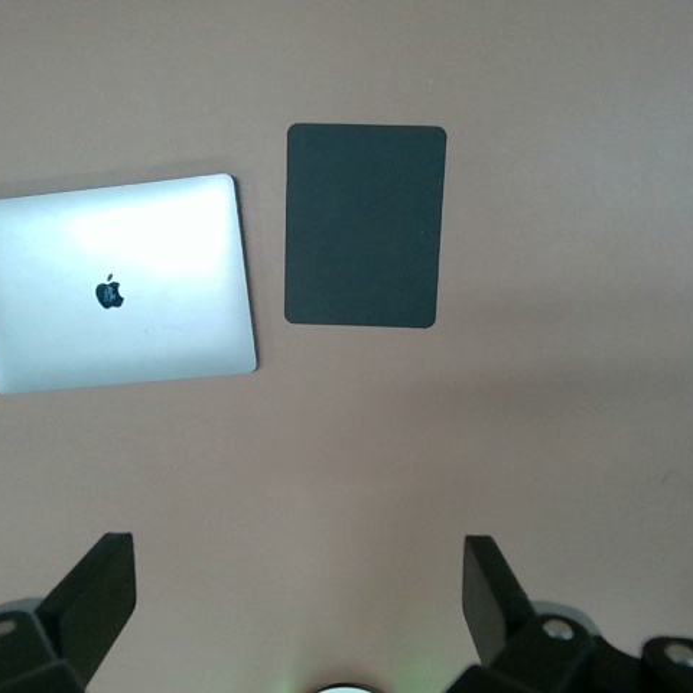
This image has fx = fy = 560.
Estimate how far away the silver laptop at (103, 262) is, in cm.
60.6
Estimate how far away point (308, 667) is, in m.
0.693
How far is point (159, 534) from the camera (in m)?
0.665
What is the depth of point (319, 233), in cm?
59.2
